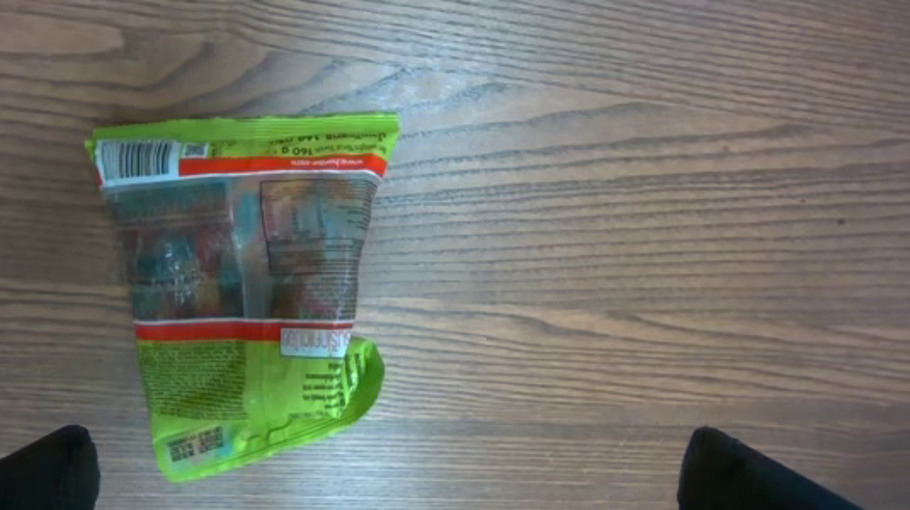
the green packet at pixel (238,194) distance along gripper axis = 16.2 cm.
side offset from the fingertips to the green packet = Left 6.2 cm.
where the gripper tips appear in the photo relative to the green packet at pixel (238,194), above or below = Below.
